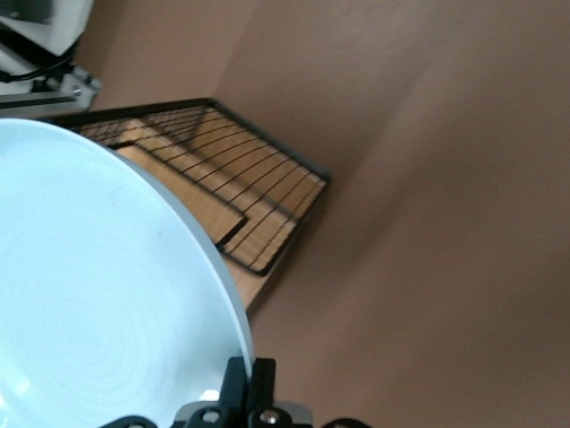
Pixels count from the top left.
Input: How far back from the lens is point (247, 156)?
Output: The distance from the camera to point (247, 156) is 40.4 centimeters.
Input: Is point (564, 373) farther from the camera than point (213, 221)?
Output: yes
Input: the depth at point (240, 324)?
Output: As far as I can tell, point (240, 324) is 14.4 centimeters from the camera.
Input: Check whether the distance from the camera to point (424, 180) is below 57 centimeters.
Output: yes
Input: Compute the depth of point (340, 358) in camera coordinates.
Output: From where the picture was taken, point (340, 358) is about 53.8 centimeters away.
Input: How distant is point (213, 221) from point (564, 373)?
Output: The actual distance between point (564, 373) and point (213, 221) is close to 43.6 centimeters.
